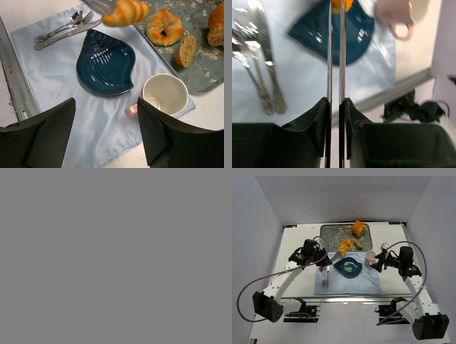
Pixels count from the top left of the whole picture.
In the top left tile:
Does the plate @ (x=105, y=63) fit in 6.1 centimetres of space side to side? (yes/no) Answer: no
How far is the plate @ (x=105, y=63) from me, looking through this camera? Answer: ~37.1 centimetres
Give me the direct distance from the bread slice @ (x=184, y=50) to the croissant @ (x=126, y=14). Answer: ~17.7 centimetres
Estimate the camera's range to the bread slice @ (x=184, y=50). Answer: ~35.5 centimetres
